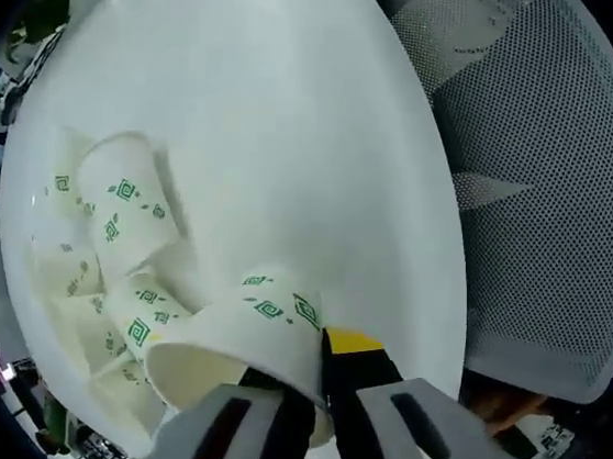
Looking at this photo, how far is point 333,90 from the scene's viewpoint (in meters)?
0.155

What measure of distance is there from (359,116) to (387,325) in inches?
6.41

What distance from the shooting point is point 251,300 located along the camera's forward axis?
0.281 ft

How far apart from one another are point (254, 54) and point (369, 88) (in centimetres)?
10.4

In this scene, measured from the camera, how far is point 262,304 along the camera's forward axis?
0.084m

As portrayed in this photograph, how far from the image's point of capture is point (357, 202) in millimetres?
160

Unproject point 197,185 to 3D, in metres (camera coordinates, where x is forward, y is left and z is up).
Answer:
(0.163, 0.084, 0.033)

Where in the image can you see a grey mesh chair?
[542, 176]

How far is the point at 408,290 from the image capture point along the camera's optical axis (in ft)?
0.534

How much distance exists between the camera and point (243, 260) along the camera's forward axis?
0.165m

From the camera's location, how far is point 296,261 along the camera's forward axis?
16.4cm

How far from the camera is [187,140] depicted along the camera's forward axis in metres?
0.161

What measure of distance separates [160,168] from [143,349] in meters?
0.141

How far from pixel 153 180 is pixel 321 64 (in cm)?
15.3

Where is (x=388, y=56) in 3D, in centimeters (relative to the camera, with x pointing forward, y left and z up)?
(15.1, -7.0, 15.0)
